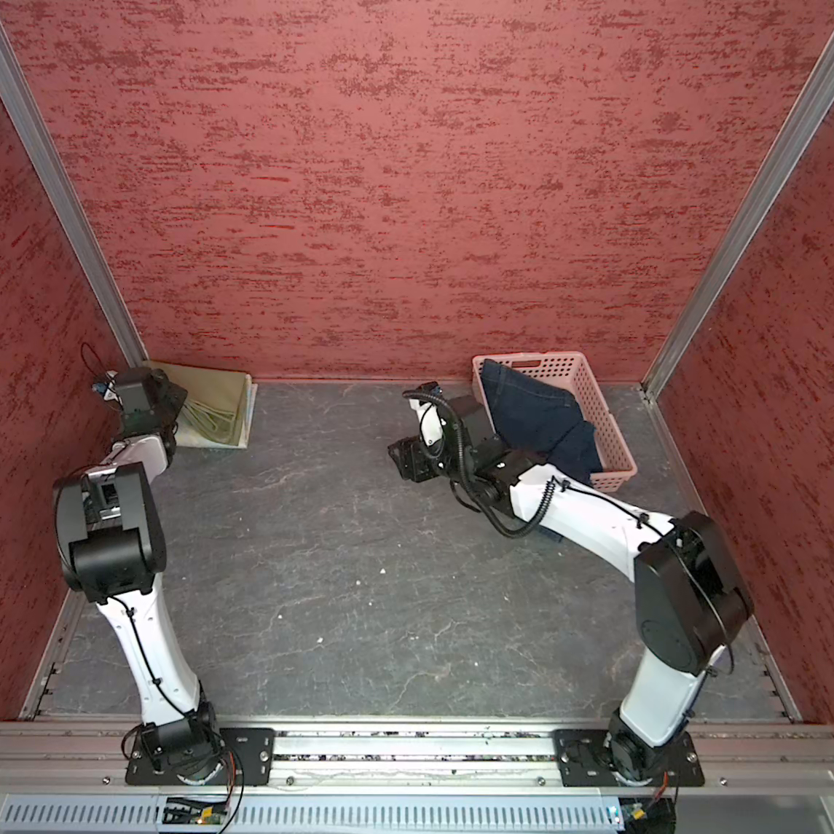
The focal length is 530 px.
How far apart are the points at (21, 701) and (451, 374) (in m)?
1.026
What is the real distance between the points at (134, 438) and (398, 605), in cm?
50.2
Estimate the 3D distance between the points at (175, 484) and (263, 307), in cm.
40.7
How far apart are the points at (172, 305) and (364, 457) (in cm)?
51.6
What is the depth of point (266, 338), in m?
1.173
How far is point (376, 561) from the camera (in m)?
0.956
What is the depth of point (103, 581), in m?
0.564
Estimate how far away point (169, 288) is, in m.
1.076
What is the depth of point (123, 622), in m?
0.586
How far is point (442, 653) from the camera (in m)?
0.852
